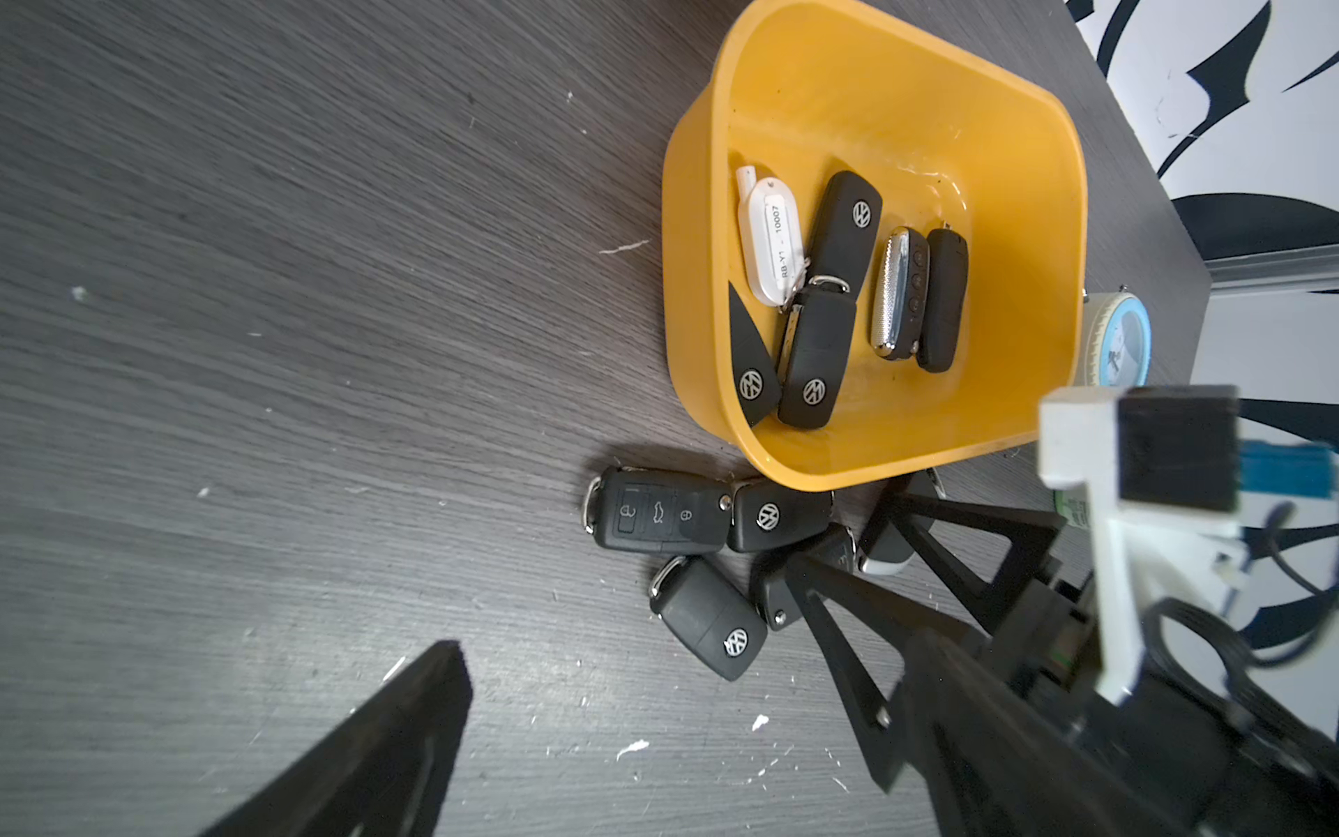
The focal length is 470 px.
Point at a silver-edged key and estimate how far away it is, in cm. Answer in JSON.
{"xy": [880, 561], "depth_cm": 28.3}
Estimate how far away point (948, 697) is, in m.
0.08
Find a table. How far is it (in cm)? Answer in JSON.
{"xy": [289, 289], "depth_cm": 15.0}
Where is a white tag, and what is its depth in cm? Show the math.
Pixel: (771, 239)
Edge pixels: (742, 240), (801, 230)
Apparent size = √((801 - 742)² + (240 - 230)²) = 60 px
True size ≈ 2.9 cm
Distance = focal length · true size / apparent size = 470 · 2.9 / 60 = 22.7 cm
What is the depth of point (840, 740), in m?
0.29
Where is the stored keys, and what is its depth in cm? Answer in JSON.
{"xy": [814, 348], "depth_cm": 22.2}
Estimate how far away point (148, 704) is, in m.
0.14
